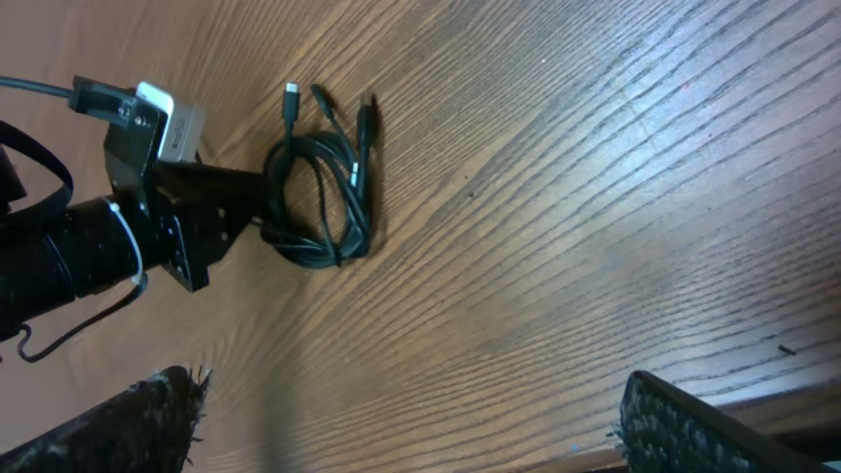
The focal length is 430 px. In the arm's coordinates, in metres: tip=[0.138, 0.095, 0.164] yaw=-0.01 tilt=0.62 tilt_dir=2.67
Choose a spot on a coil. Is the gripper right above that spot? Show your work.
Coil: at (316, 258)
Spot straight below the gripper: (587, 253)
Error right in the picture ≈ -0.214 m
Error up in the picture ≈ -0.028 m
Picture right, in the arm's axes = (cos(yaw), sin(yaw)) = (cos(-0.01), sin(-0.01)) = (1.000, -0.010)
Picture up, in the arm's axes = (-sin(yaw), cos(yaw)) = (0.010, 1.000)
Move = error right × picture right + error up × picture up = -0.214 × (1.000, -0.010) + (-0.028) × (0.010, 1.000) = (-0.214, -0.026) m
New position = tip + move = (0.138, 0.095) + (-0.214, -0.026) = (-0.076, 0.069) m
Length of the move = √((-0.214)² + (-0.026)²) = 0.216 m
Lined up (within 0.02 m)? 0.216 ≥ 0.02, so no
